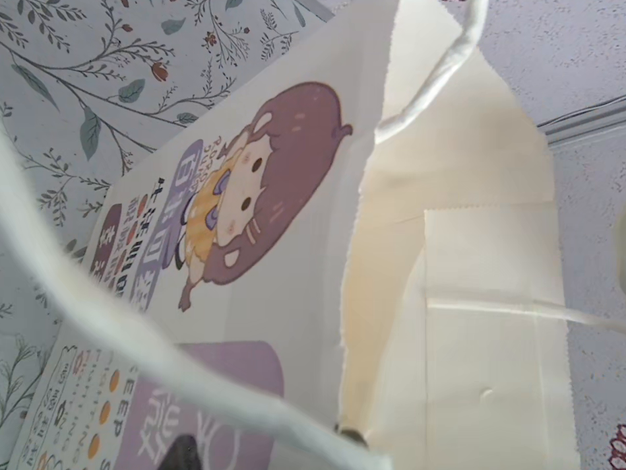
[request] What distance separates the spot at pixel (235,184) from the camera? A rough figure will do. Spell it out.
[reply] fifteen centimetres
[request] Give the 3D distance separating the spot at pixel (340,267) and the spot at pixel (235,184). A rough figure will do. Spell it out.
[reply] seven centimetres
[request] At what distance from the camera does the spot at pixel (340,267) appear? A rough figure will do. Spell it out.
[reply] ten centimetres
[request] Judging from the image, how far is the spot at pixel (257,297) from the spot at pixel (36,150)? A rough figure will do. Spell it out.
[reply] twenty-six centimetres
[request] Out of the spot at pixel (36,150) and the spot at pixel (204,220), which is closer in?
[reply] the spot at pixel (204,220)
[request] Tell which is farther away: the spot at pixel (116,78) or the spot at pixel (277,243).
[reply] the spot at pixel (116,78)
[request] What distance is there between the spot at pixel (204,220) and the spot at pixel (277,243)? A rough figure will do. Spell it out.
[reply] five centimetres
